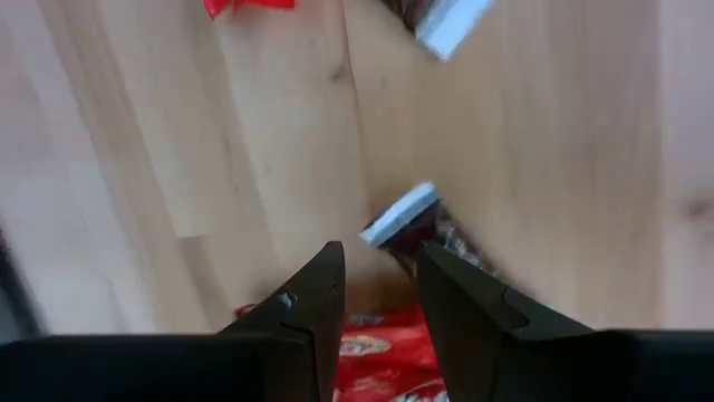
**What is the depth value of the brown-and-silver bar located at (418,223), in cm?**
12.2 cm.

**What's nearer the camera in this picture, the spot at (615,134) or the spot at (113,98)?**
The spot at (615,134).

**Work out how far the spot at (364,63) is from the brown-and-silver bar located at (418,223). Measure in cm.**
5.6 cm.

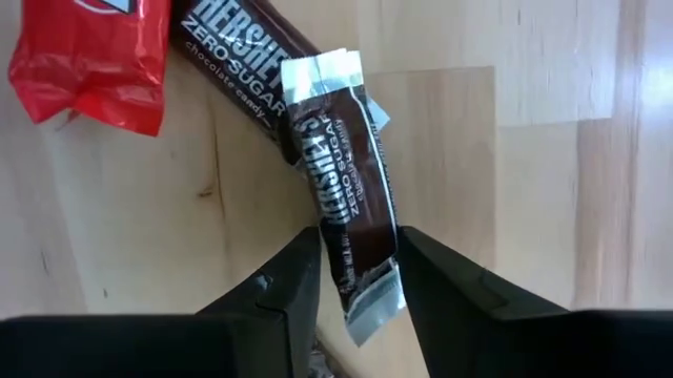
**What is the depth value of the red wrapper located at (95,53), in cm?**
7.5 cm.

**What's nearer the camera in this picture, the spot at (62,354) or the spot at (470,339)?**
The spot at (62,354).

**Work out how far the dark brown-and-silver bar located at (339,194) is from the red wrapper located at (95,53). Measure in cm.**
6.4 cm.

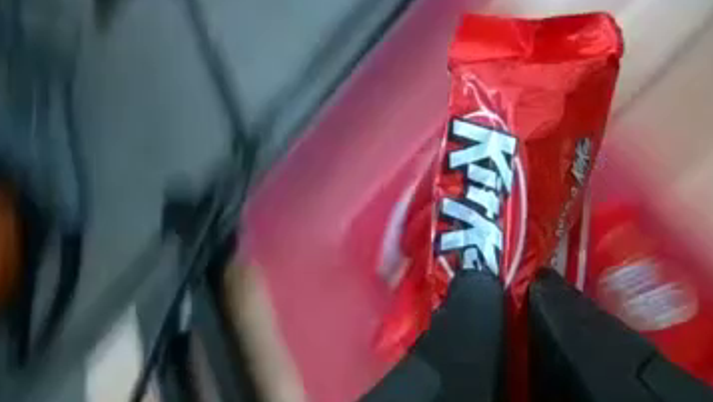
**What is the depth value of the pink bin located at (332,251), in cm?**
41.1 cm.

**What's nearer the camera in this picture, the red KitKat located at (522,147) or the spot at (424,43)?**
The red KitKat located at (522,147).

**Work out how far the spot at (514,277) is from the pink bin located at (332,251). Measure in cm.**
31.6 cm.

